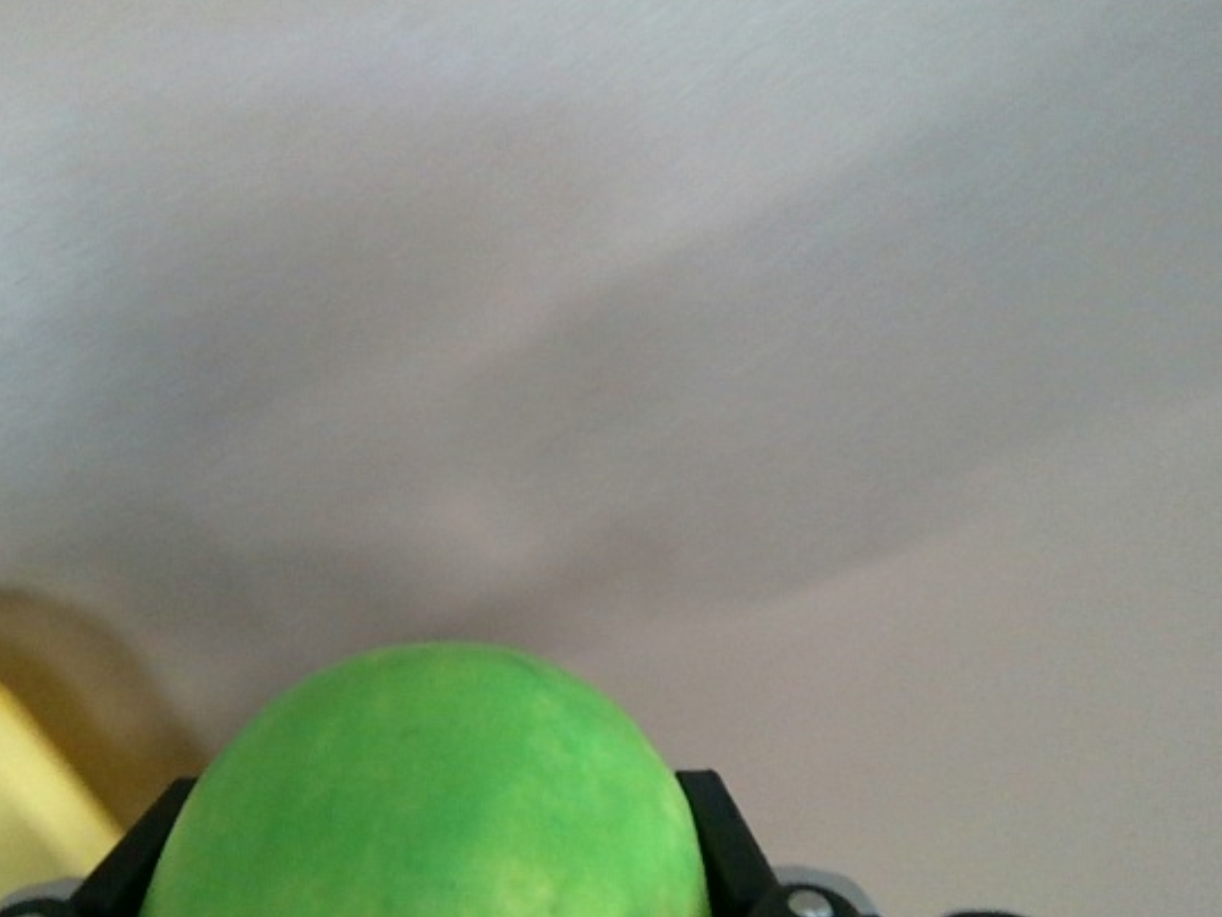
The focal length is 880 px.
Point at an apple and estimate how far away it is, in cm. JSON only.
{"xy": [441, 834], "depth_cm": 10.4}
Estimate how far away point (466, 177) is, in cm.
19.5
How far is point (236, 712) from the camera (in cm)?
25.4
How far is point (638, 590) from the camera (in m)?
0.24
